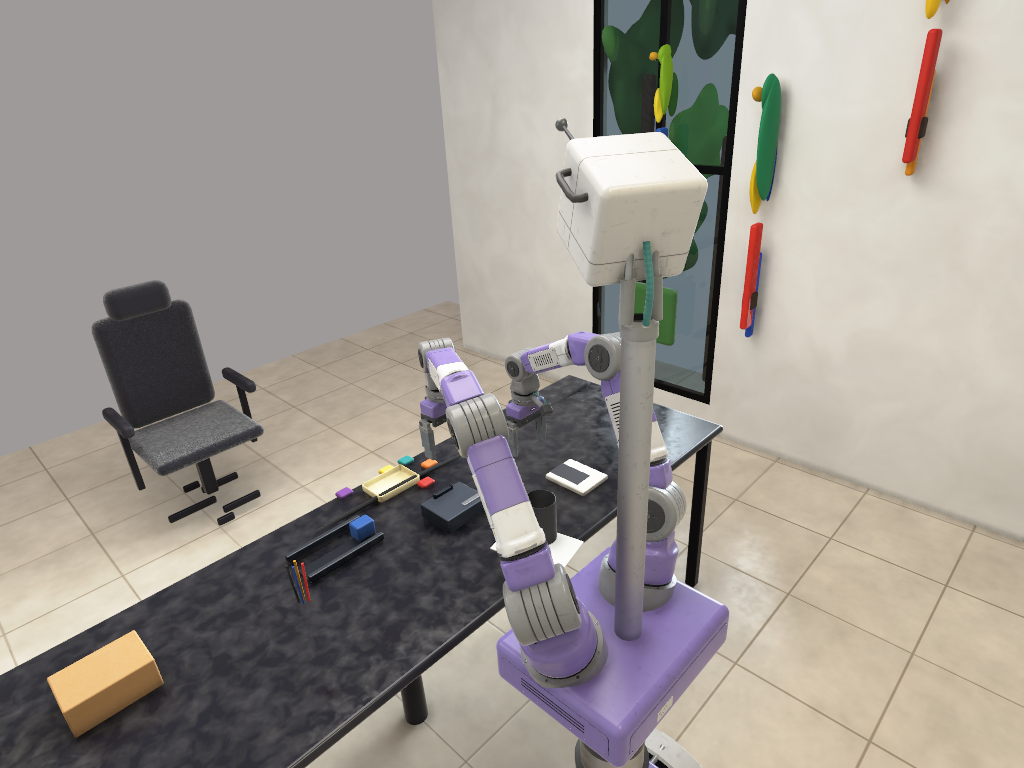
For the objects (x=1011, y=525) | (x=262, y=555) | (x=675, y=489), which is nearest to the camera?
(x=675, y=489)

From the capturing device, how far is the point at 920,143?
2.531m

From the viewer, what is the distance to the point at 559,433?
7.809ft

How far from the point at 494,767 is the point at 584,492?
903mm

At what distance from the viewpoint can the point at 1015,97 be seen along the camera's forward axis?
231.5 centimetres

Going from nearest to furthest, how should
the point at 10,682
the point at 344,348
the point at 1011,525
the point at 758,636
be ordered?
the point at 10,682, the point at 758,636, the point at 1011,525, the point at 344,348

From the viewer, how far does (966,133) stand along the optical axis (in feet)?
8.032

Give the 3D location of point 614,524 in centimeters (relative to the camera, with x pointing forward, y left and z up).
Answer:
(304.9, -48.5, -66.5)

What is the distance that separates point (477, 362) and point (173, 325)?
222.3 cm

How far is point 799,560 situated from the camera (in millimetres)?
2768

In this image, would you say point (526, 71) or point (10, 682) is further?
point (526, 71)

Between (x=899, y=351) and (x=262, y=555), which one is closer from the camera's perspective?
(x=262, y=555)

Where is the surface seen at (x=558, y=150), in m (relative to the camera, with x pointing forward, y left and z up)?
(3.804, -0.274, 1.378)

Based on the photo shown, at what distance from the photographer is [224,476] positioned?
3434 mm

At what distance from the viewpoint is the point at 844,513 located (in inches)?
119.52

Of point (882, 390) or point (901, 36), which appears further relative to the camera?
point (882, 390)

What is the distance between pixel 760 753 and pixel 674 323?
7.019ft

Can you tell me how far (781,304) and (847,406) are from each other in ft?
1.925

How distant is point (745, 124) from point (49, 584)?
3.791 metres

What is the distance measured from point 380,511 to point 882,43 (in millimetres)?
2601

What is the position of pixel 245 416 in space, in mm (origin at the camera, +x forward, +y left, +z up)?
(3203, 1324, -161)

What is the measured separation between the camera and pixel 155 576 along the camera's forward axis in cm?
288.5

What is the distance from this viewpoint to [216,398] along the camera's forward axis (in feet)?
14.800
